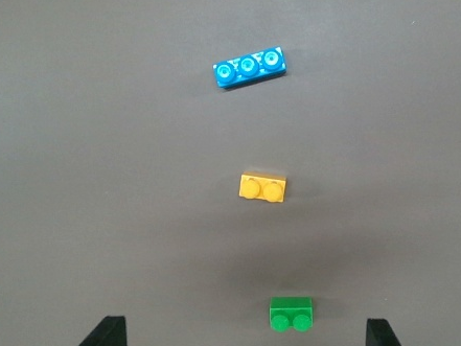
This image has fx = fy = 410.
How far should the jaws open to grab the green brick at 293,315?
Answer:
Looks like 4.4 centimetres.
How far should the jaws open to grab the yellow block at 262,188?
Answer:
Looks like 3.7 centimetres.
If you measured straight from the green brick at 293,315 to the yellow block at 262,188 with a ruler, what would you get?
Answer:
~19.5 centimetres
How long is the green brick at 293,315 please?
Answer:
around 6.5 centimetres
Whats the length of the yellow block at 262,188
Answer:
6.4 centimetres.
What's the distance from my viewpoint to the yellow block at 262,188?
Answer:
Looks like 56.3 centimetres.
